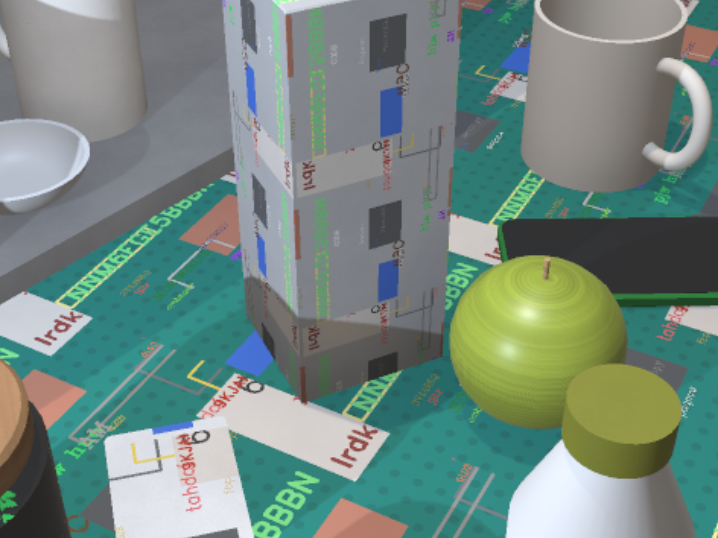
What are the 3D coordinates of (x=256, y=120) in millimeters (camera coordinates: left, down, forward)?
(42, -61, 489)

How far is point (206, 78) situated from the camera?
749 millimetres

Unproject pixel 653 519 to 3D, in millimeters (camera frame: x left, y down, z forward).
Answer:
(-79, 67, 320)

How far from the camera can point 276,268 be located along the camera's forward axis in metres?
0.521

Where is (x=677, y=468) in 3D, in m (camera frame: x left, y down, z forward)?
(-0.136, 0.086, 0.512)

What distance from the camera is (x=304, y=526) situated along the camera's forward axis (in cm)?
48.7

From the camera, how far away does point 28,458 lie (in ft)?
1.257

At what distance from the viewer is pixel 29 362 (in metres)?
0.565

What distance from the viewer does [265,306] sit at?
1.817 feet

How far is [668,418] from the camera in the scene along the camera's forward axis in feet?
1.017

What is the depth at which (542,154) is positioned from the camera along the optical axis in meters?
0.680

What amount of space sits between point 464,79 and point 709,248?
8.88 inches

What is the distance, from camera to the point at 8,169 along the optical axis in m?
0.660
